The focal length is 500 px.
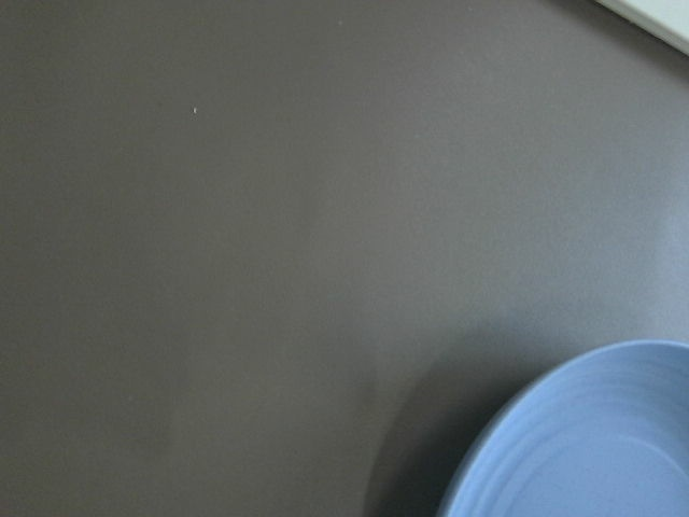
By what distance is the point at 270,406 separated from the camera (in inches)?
7.69

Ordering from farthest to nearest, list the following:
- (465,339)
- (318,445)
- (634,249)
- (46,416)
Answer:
(634,249) > (465,339) > (318,445) > (46,416)

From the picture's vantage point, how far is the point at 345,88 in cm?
22.1

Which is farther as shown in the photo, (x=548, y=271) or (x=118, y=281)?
(x=548, y=271)

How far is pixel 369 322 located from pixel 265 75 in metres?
0.113

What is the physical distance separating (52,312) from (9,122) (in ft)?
0.233

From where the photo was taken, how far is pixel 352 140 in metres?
0.219

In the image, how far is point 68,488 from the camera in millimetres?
172

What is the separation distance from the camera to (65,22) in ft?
0.623

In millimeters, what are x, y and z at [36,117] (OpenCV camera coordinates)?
(-114, -53, 183)

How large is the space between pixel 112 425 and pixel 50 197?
0.085 m

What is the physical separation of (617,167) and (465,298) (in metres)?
0.115

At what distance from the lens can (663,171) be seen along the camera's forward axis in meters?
0.271

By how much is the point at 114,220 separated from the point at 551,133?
0.206m

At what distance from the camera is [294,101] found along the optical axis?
0.213m

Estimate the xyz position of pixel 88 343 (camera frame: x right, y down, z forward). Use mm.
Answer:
(-92, 29, 179)

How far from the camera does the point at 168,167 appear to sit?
195 millimetres

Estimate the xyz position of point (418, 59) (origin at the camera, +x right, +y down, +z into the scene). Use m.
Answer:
(0.034, -0.094, 0.233)

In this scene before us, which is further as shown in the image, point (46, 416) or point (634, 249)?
point (634, 249)

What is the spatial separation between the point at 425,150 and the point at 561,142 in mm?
76

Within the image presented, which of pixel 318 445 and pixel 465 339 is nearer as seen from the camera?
pixel 318 445

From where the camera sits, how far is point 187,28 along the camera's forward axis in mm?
203

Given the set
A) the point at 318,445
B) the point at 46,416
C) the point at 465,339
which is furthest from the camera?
the point at 465,339
